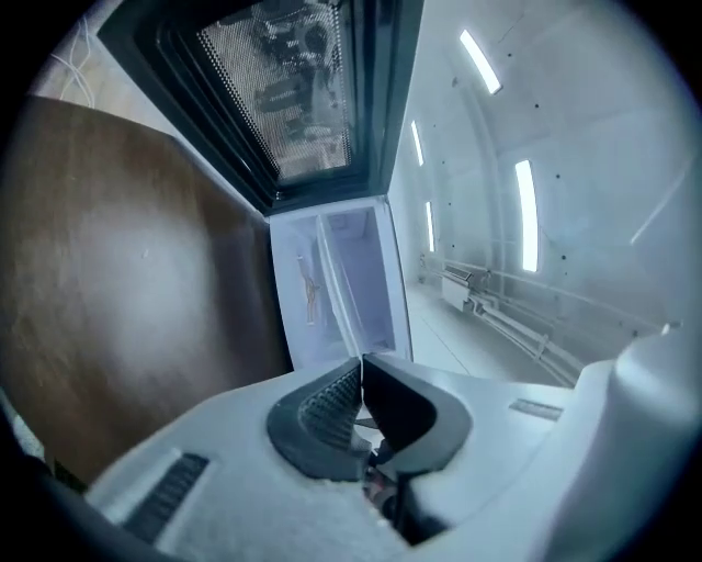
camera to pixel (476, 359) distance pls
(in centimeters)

around 211 centimeters

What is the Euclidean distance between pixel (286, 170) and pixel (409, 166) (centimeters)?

around 588 centimeters

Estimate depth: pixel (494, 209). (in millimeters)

around 2333 millimeters

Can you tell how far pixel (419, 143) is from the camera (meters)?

around 3.36 meters

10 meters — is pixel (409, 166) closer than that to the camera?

yes

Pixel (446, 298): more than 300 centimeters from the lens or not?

yes

